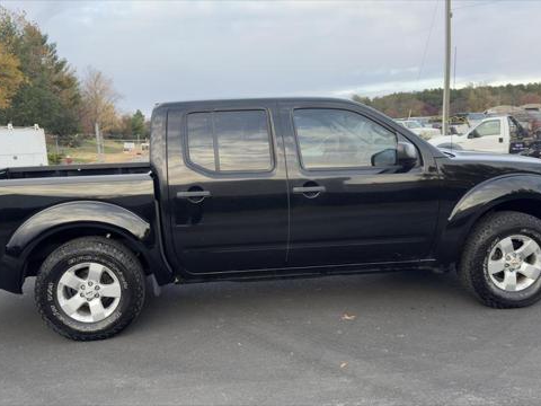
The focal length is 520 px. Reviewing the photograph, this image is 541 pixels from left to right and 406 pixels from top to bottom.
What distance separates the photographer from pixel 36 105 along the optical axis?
4478cm

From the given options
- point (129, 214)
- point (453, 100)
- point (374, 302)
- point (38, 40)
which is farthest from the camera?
point (453, 100)

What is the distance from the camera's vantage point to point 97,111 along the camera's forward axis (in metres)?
73.0

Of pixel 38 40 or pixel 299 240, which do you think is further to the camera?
pixel 38 40

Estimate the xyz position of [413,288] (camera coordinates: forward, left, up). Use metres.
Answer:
(5.04, -1.36, -0.82)

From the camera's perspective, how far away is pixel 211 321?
14.1 ft

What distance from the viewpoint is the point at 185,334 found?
404 cm

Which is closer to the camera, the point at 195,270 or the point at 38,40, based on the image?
the point at 195,270

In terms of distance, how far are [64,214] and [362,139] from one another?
7.96 feet

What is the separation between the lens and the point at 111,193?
3.88 meters

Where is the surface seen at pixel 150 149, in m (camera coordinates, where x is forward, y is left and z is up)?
(4.11, 0.97, 0.43)

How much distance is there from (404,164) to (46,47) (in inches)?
2386

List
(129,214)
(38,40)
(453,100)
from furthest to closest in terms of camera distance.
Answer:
1. (453,100)
2. (38,40)
3. (129,214)

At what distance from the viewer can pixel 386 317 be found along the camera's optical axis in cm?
432

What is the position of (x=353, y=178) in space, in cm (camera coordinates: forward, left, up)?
(417, -66, 19)

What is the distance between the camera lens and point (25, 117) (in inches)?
1698

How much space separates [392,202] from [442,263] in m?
0.73

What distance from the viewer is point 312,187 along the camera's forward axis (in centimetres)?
409

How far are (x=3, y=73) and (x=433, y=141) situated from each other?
26.0m

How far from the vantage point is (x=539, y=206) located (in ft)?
15.2

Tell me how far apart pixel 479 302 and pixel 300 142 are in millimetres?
2085

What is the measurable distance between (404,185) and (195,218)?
1698mm
